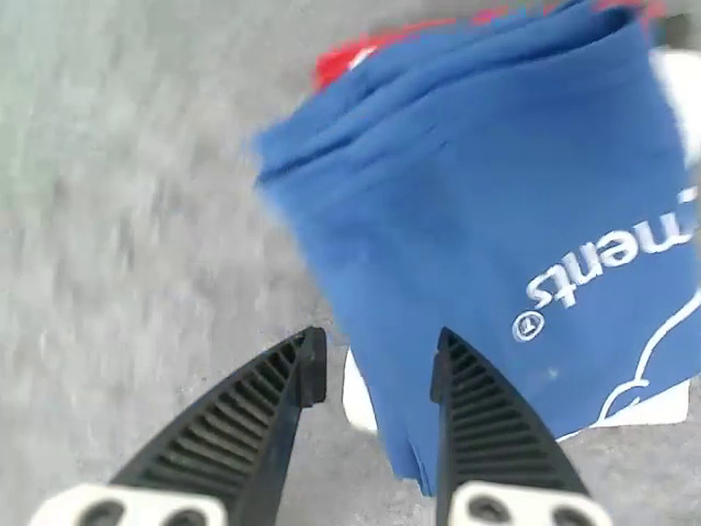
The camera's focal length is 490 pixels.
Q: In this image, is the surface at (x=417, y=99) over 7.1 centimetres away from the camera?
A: yes
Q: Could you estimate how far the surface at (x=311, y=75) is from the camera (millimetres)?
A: 235 millimetres
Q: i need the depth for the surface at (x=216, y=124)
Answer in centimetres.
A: 23.7 centimetres
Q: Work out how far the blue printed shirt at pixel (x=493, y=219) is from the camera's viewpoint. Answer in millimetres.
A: 170 millimetres
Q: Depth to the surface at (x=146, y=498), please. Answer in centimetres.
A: 7.2 centimetres
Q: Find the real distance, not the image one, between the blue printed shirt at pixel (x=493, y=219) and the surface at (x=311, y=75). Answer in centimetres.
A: 12.1 centimetres
